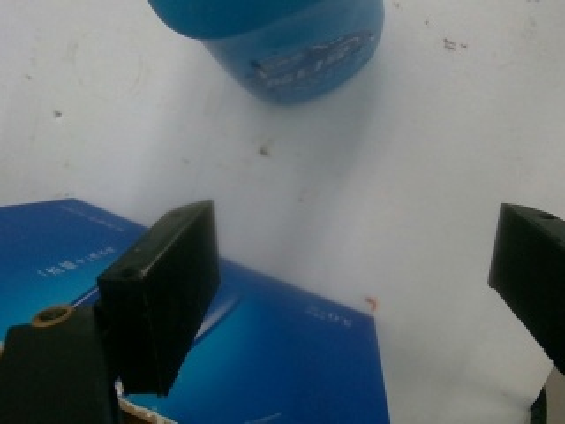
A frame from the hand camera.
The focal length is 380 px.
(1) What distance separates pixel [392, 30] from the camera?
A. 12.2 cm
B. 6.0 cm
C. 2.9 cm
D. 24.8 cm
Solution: D
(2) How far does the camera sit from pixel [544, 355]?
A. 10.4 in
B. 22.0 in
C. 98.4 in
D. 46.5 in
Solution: A
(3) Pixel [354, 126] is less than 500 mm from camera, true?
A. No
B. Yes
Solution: B
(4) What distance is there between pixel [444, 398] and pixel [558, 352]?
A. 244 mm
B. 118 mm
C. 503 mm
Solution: A
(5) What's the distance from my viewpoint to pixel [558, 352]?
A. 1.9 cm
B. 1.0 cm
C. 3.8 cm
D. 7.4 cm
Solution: D
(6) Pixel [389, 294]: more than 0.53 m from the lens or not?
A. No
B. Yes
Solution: A
